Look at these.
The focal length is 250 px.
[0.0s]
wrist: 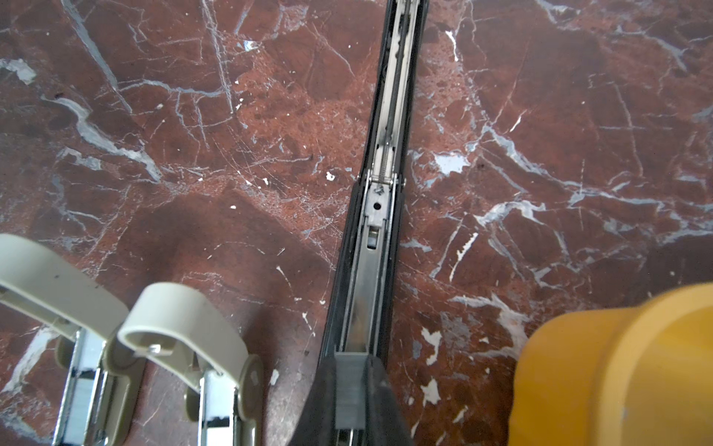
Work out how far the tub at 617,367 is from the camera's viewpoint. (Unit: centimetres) 7.2 cm
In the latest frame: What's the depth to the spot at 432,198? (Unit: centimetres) 15.6 cm
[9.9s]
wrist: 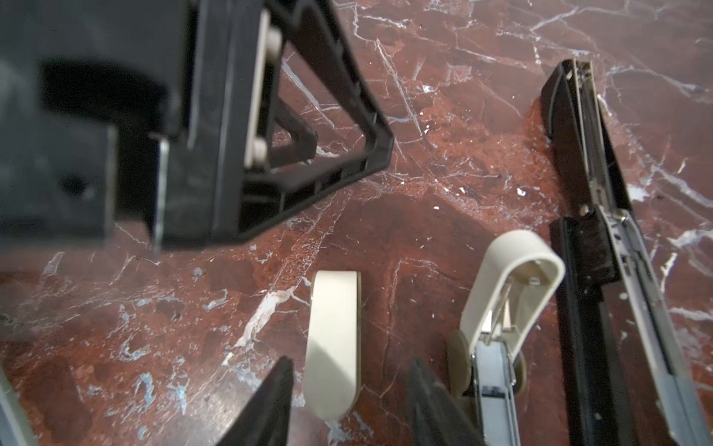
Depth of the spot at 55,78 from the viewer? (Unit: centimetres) 3.3 cm
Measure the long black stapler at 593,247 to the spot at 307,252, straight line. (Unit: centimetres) 16.8 cm
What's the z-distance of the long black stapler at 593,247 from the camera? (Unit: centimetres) 14.1 cm
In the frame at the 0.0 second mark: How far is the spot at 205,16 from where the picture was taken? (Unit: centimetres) 20.5 cm
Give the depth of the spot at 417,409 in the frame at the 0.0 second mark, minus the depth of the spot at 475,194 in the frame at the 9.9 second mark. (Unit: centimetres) -5.8 cm
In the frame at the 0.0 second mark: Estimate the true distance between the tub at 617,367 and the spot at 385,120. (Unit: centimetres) 12.9 cm
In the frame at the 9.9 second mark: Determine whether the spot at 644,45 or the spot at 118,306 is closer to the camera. the spot at 118,306
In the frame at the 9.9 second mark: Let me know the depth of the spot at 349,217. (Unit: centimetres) 18.0 cm
